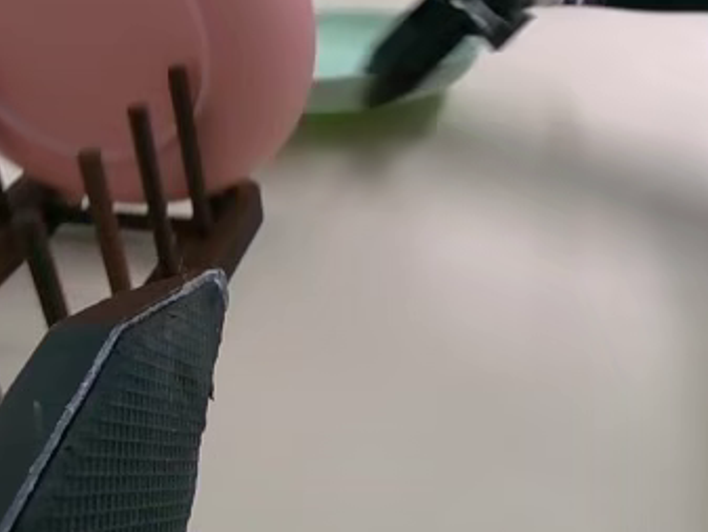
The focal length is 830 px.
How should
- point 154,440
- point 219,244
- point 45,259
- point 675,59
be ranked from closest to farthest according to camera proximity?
point 154,440
point 45,259
point 219,244
point 675,59

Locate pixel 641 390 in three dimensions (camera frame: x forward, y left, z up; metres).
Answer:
(0.299, -0.106, -0.046)

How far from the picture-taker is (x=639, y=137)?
459 mm

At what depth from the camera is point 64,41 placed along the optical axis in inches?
13.21

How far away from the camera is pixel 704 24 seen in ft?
2.070

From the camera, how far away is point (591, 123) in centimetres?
47.6

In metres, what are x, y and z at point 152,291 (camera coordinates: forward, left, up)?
(0.094, 0.022, -0.003)

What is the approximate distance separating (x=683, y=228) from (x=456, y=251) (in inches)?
4.41

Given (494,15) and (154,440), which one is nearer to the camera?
(154,440)

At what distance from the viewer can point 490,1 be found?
43.2 centimetres

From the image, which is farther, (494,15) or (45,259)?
(494,15)

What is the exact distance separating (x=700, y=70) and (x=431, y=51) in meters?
0.220

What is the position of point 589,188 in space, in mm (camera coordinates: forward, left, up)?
(416, -122, 40)

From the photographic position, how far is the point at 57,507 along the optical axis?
0.065m

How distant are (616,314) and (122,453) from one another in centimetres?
29.1

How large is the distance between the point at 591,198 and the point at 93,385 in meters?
0.369

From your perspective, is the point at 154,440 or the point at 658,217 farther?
the point at 658,217

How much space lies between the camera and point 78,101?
35.2 cm

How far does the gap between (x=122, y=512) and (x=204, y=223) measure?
0.292 metres

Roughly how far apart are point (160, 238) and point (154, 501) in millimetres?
253

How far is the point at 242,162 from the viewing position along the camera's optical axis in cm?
35.7

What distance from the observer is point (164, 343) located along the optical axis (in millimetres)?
86

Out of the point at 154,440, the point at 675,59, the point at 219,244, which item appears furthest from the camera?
the point at 675,59
